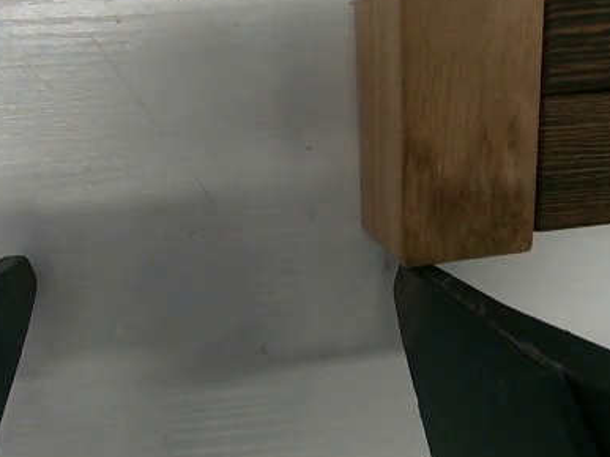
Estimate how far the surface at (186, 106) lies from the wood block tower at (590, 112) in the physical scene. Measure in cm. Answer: around 8.7 centimeters
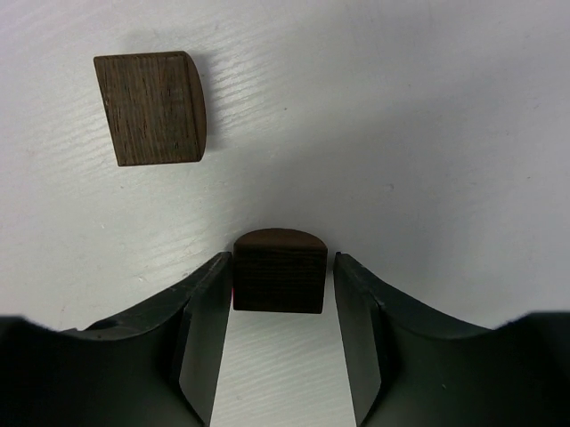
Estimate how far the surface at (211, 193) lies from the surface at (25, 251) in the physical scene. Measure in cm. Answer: around 8.8 centimeters
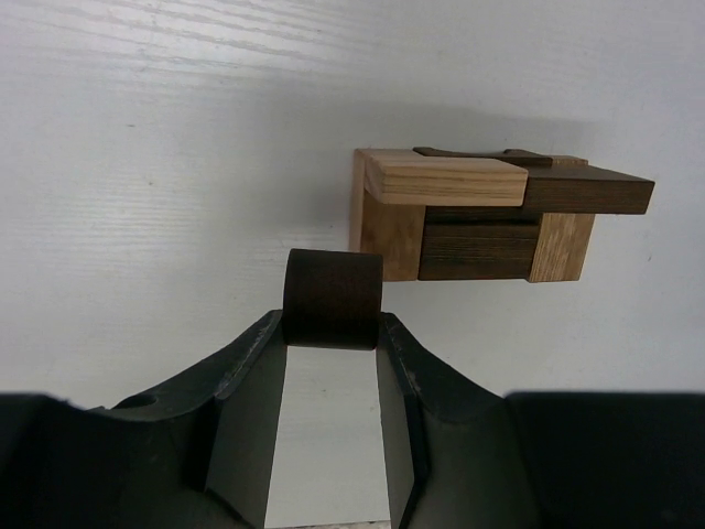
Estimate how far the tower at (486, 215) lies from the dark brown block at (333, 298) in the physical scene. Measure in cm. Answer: around 10.2 centimeters
